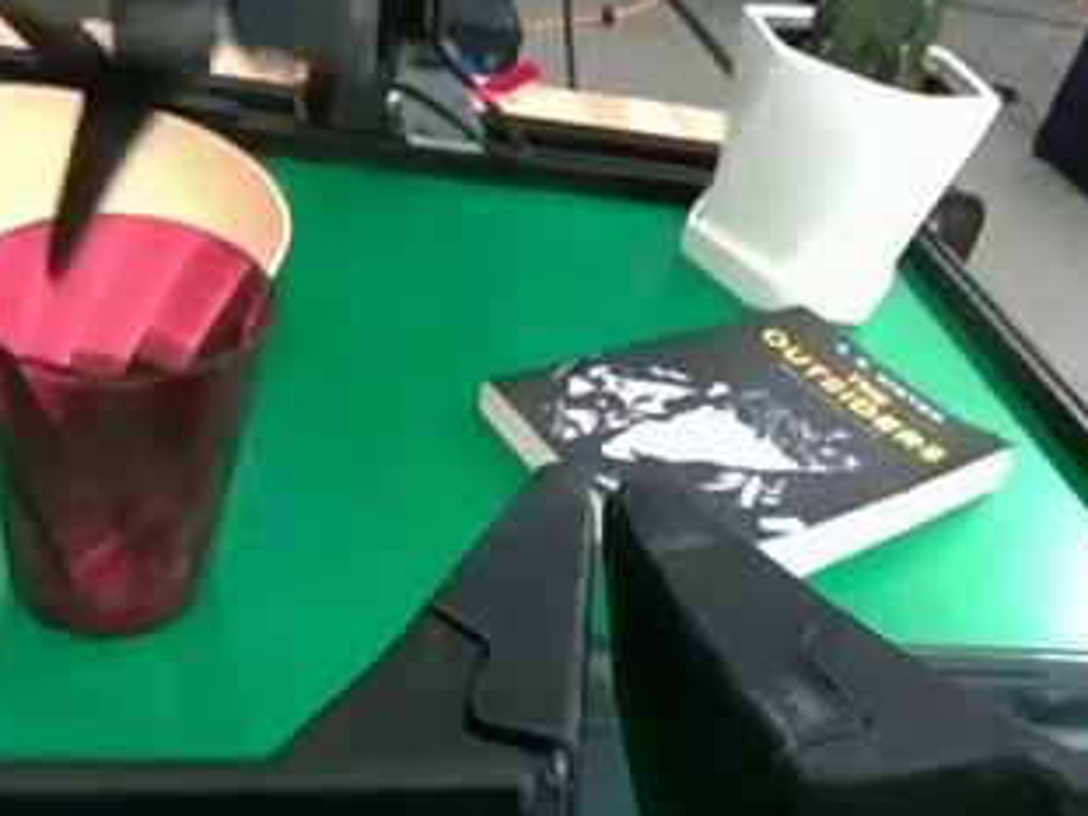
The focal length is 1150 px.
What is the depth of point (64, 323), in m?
0.35
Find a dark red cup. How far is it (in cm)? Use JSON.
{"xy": [110, 397], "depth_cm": 29.8}
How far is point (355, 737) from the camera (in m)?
0.06
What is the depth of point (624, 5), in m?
3.56
